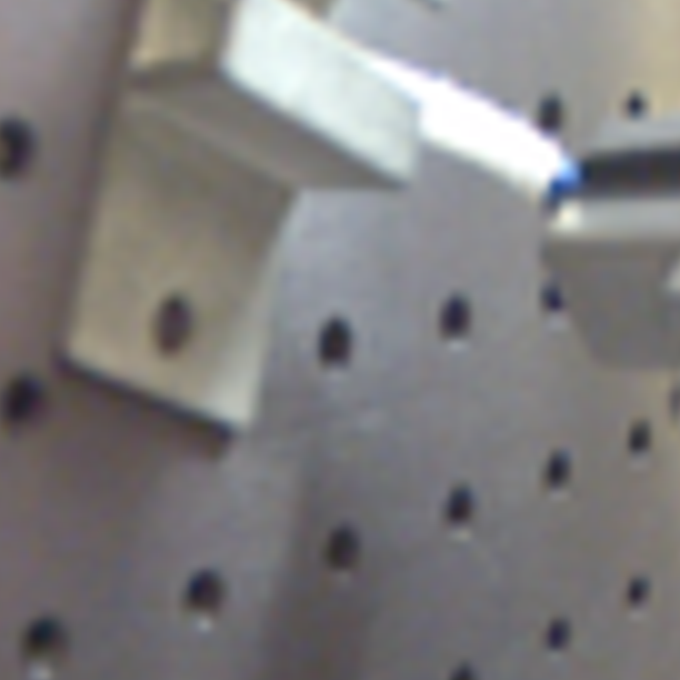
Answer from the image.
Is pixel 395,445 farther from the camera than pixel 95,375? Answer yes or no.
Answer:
yes
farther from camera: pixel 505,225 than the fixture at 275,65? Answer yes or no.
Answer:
yes
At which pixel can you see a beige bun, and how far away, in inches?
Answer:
not in this picture
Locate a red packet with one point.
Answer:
red packet not found
